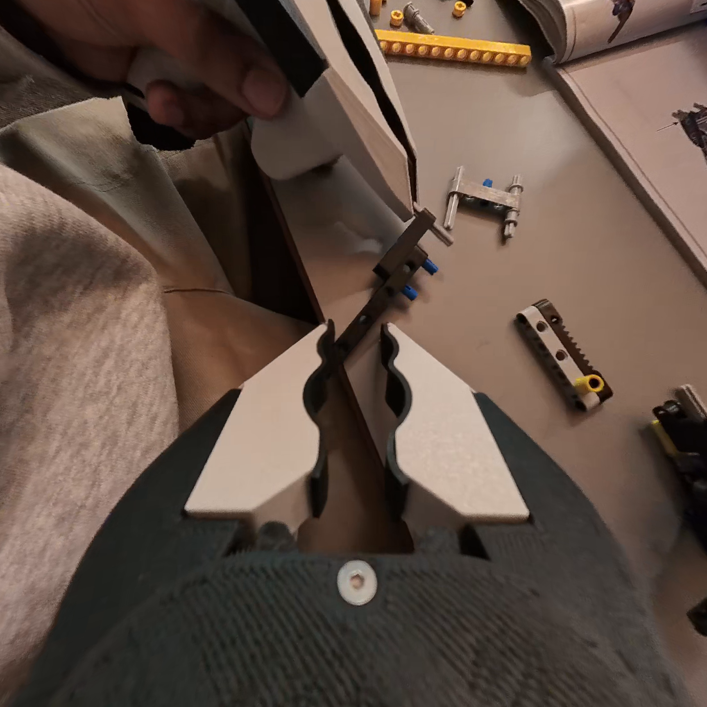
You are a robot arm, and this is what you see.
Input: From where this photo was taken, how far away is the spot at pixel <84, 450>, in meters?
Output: It's roughly 0.108 meters from the lens.
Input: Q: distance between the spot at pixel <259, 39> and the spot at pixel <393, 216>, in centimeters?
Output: I'd say 8.8 centimeters.
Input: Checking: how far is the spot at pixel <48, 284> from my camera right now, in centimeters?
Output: Maybe 11.4 centimeters.
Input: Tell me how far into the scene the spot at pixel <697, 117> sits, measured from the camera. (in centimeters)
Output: Around 20.1 centimeters.
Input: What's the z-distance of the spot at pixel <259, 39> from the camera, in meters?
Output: 0.115 meters from the camera.
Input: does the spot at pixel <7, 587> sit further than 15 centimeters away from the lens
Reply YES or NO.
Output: NO
